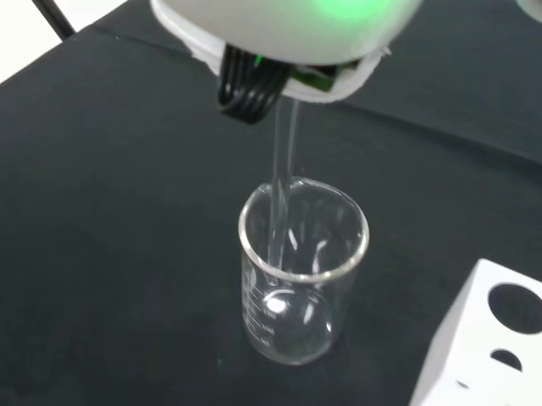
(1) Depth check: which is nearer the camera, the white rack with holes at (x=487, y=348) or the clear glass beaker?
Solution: The white rack with holes.
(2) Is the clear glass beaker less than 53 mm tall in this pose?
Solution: Nope.
